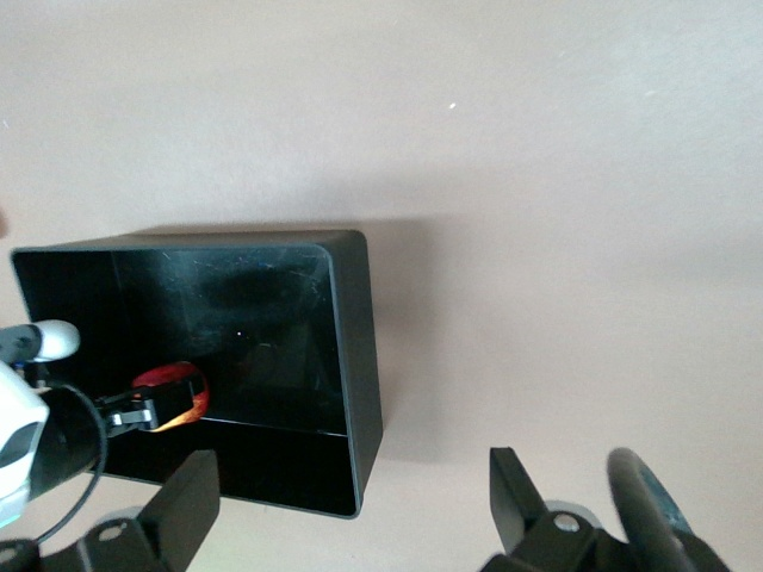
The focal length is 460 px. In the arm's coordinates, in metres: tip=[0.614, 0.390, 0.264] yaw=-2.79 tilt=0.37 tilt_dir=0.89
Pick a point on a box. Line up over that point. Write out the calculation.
Box: at (358, 359)
Going straight down, the gripper lands at: (465, 269)
Offset right in the picture ≈ -0.076 m
Offset up in the picture ≈ -0.066 m
Picture right, in the arm's axes = (cos(yaw), sin(yaw)) = (cos(-2.79), sin(-2.79)) = (-0.939, -0.344)
Picture up, in the arm's axes = (-sin(yaw), cos(yaw)) = (0.344, -0.939)
Move = offset right × picture right + offset up × picture up = -0.076 × (-0.939, -0.344) + (-0.066) × (0.344, -0.939) = (0.049, 0.088) m
Target = tip + move = (0.614, 0.390) + (0.049, 0.088) = (0.663, 0.478) m
Distance to move = √(0.049² + 0.088²) = 0.101 m
Lined up already (within 0.02 m)? 0.101 ≥ 0.02, so no
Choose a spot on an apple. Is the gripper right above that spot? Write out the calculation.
Apple: at (200, 398)
Going straight down, the gripper lands at: (465, 269)
Offset right in the picture ≈ -0.271 m
Offset up in the picture ≈ -0.154 m
Picture right, in the arm's axes = (cos(yaw), sin(yaw)) = (cos(-2.79), sin(-2.79)) = (-0.939, -0.344)
Picture up, in the arm's axes = (-sin(yaw), cos(yaw)) = (0.344, -0.939)
Move = offset right × picture right + offset up × picture up = -0.271 × (-0.939, -0.344) + (-0.154) × (0.344, -0.939) = (0.201, 0.238) m
Target = tip + move = (0.614, 0.390) + (0.201, 0.238) = (0.815, 0.628) m
Distance to move = √(0.201² + 0.238²) = 0.312 m
Lined up (within 0.02 m)? 0.312 ≥ 0.02, so no
